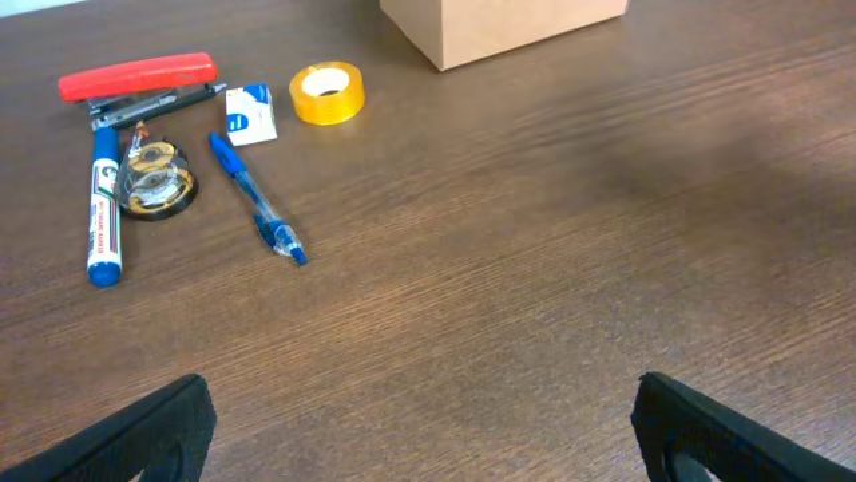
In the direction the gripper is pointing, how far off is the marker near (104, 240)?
approximately 0.150 meters
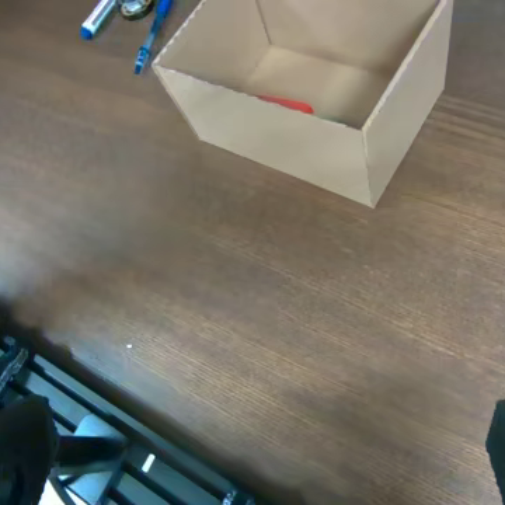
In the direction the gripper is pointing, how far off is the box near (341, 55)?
approximately 0.406 meters
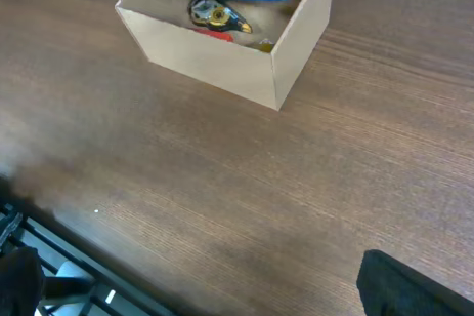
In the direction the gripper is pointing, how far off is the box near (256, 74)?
approximately 0.253 meters
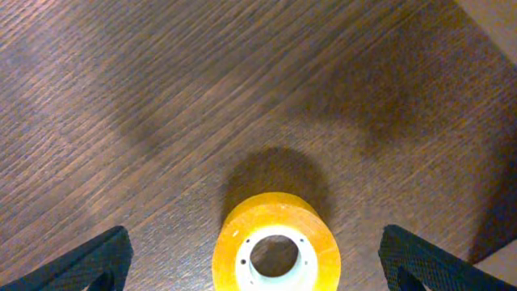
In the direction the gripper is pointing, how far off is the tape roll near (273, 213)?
approximately 0.015 meters
